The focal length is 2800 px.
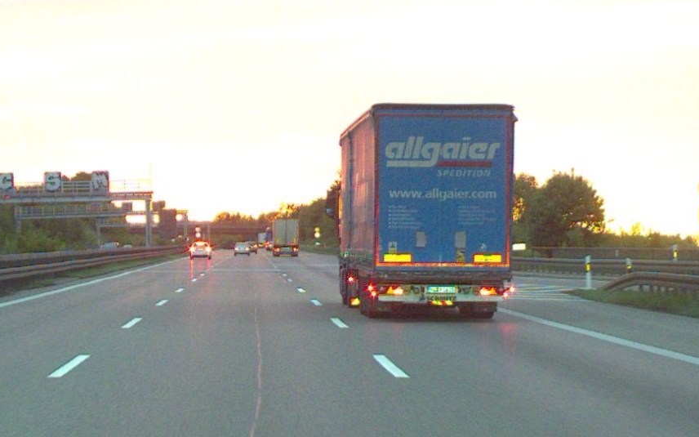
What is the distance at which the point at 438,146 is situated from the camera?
50758 mm

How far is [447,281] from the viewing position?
50.9 metres

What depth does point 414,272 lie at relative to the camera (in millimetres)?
50771

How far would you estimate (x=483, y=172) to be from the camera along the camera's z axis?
166 ft

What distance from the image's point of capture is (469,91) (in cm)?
5084

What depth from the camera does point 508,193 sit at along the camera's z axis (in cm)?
5080

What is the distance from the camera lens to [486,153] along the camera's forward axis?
5074 centimetres

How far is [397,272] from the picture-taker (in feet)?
173

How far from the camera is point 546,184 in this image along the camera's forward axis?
166 feet
